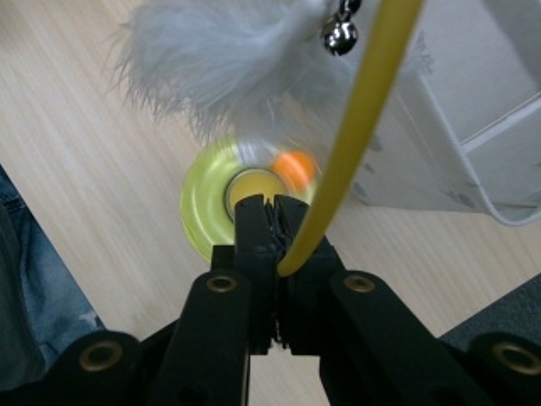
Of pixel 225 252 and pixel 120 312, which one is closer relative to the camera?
pixel 225 252

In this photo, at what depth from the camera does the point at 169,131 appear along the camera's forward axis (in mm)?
382

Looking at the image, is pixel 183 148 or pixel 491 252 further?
pixel 491 252

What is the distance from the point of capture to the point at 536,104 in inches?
16.29

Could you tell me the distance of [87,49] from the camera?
373 millimetres

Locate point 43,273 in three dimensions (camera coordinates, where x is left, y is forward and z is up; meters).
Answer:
(0.273, 0.416, -0.084)

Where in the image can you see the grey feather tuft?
[234, 58]

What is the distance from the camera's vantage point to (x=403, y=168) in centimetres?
27.1

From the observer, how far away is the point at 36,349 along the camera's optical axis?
1.375ft

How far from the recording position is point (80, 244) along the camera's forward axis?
0.377 m

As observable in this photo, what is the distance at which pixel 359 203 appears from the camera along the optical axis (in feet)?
1.323

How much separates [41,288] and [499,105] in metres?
0.555

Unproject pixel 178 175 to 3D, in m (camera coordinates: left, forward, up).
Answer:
(0.098, 0.385, 0.030)

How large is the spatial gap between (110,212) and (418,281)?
33.9cm

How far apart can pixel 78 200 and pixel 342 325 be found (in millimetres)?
378

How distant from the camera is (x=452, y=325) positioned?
415mm

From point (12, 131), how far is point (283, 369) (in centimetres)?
38.8

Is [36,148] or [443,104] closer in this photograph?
[36,148]
